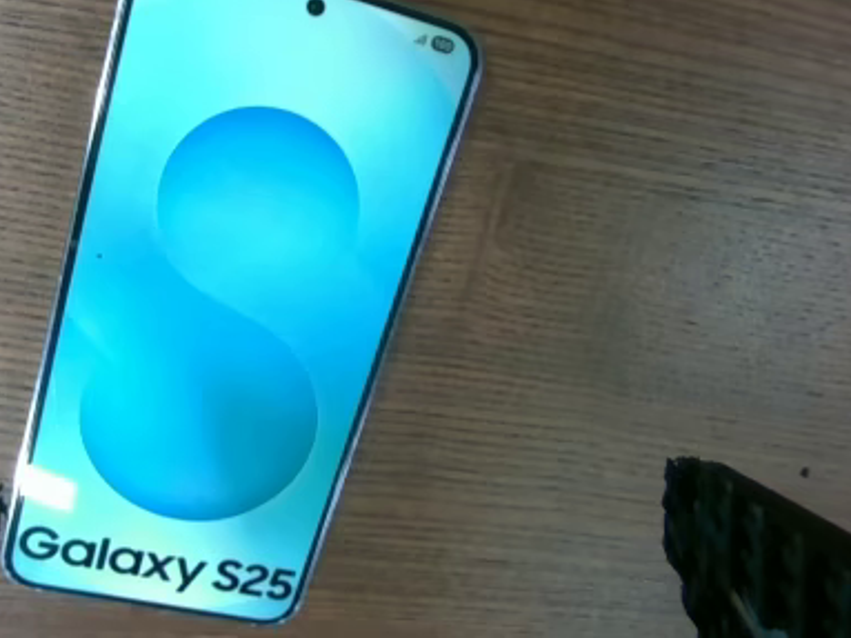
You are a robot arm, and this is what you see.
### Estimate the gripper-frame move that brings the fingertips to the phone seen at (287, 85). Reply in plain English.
Roughly 0.011 metres to the left, 0.037 metres up and 0.071 metres forward.

